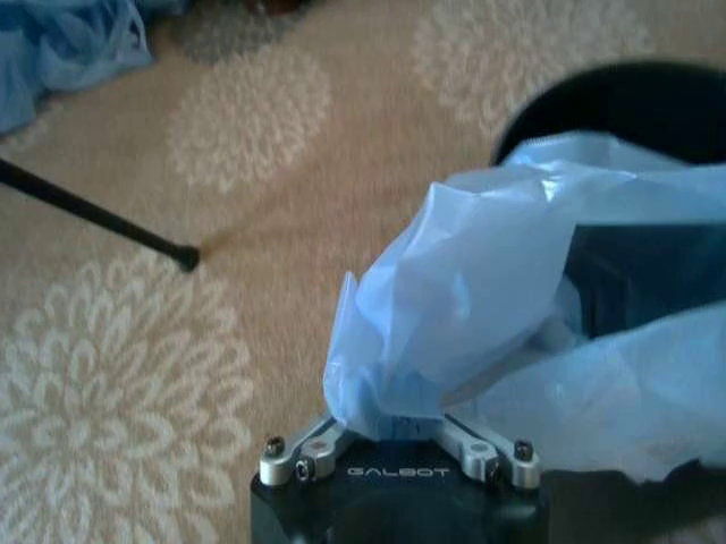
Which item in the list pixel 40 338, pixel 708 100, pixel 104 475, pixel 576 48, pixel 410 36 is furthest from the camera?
pixel 410 36

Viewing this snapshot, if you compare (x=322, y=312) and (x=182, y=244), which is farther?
(x=182, y=244)

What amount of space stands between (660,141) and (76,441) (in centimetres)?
65.9

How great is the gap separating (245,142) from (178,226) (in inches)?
6.69

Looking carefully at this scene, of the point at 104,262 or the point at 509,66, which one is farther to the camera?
the point at 509,66

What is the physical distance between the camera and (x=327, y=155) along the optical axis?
645mm

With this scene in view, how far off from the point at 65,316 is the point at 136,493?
26.8 centimetres

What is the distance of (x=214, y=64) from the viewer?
2.683ft

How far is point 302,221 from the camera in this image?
586 mm

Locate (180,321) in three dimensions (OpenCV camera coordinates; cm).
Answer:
(-26.8, 4.9, 52.3)

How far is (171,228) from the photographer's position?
610mm

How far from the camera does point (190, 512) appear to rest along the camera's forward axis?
0.403 m

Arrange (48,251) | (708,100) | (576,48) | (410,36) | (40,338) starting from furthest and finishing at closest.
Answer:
(410,36), (576,48), (48,251), (40,338), (708,100)

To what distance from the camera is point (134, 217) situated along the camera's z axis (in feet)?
2.073

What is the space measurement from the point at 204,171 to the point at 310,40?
340 millimetres

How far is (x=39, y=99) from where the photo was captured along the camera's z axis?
0.807m

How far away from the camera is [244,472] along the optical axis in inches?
16.49

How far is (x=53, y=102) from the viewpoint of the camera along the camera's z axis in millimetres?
812

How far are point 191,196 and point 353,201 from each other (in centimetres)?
28.7

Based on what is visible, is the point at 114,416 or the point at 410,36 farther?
the point at 410,36

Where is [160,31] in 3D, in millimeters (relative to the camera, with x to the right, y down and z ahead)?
(-520, -457, 912)

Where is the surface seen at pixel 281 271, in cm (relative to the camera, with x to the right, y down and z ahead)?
(-12.9, -0.5, 54.6)

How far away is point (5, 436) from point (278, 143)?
19.48 inches
